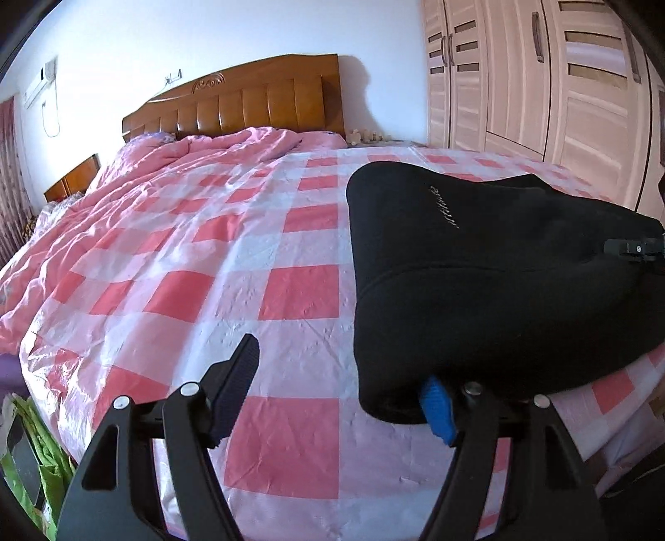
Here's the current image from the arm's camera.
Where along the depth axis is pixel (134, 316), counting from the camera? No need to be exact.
177 millimetres
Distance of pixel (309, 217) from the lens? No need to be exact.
275 millimetres
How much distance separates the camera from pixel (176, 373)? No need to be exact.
138 millimetres
